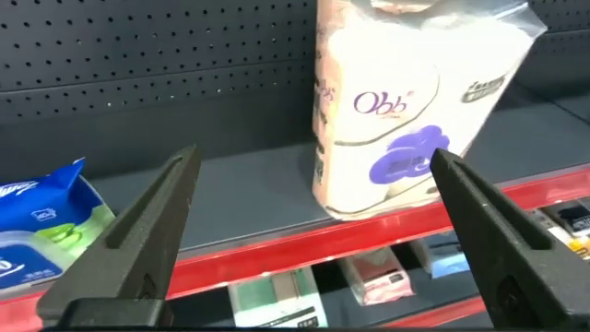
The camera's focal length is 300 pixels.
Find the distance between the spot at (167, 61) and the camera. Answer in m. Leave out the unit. 0.445
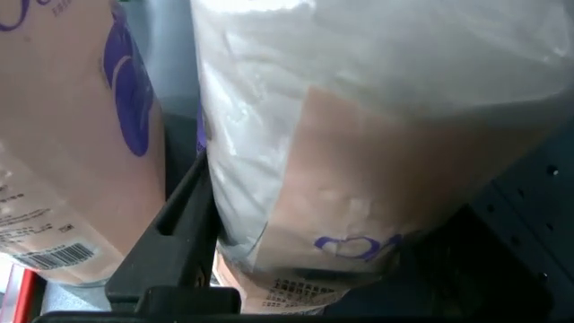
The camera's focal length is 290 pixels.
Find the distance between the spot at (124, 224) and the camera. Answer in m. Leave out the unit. 0.152
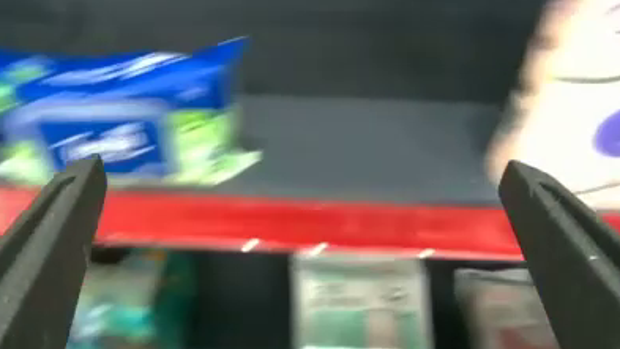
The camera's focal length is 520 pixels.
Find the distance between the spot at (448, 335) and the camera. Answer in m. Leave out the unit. 0.768
